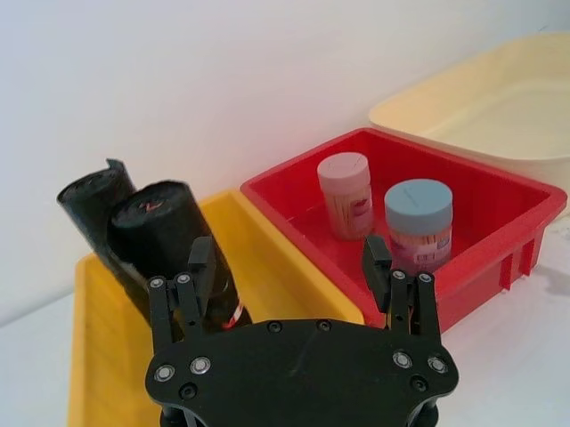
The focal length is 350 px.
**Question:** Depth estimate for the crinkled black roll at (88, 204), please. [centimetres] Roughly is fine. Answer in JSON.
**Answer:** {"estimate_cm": 24}

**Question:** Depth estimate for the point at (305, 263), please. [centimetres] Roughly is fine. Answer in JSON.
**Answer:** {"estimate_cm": 28}

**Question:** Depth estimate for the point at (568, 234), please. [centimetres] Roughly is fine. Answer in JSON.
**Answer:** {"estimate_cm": 35}

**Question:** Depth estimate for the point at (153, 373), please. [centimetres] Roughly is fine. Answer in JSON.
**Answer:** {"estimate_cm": 10}

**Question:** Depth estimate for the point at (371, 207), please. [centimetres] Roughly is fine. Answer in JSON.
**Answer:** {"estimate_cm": 39}

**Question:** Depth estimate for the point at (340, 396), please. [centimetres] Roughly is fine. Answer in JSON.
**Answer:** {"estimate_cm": 10}

